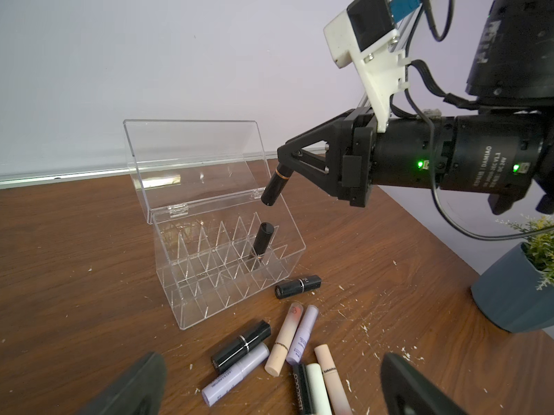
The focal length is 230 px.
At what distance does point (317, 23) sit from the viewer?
1.640 feet

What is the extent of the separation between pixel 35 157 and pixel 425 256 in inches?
29.87

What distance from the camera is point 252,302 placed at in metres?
0.321

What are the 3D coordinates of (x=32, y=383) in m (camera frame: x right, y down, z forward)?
(-0.225, 0.150, 0.195)

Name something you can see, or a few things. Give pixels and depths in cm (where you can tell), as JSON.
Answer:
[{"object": "pot", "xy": [519, 287], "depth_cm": 40.9}, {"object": "pastel lipsticks", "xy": [286, 339], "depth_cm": 28.2}, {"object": "black lipsticks", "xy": [241, 346], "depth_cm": 26.0}, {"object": "organizer", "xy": [210, 297]}, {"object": "held lipstick", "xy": [273, 188], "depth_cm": 28.5}]

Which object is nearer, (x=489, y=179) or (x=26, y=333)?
(x=489, y=179)

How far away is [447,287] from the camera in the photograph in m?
0.488

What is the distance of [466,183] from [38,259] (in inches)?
17.81

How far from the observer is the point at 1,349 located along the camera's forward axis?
204mm

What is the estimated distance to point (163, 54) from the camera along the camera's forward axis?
1.243ft

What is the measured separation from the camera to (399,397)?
0.075 meters

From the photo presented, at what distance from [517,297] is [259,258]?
459 mm

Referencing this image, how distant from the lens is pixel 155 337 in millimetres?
253

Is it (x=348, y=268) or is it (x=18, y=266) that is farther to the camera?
(x=348, y=268)

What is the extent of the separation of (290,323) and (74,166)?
424 millimetres

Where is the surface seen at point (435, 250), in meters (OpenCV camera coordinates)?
(0.382, 0.099, 0.571)

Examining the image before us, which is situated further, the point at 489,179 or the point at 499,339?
the point at 499,339

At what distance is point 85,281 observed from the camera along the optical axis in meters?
0.270
